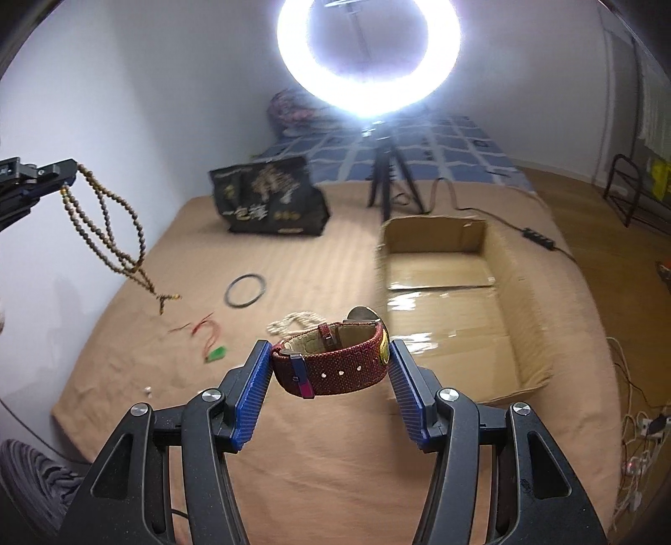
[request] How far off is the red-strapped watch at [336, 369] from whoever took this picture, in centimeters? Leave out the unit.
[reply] 9.4
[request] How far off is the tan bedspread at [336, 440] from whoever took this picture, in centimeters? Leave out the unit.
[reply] 22.6
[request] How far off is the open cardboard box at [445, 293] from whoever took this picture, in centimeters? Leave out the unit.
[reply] 32.1
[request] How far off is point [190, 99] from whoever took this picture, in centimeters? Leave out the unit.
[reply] 60.1
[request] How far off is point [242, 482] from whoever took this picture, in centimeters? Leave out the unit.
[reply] 20.1
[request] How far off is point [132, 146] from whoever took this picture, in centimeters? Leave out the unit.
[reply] 46.4
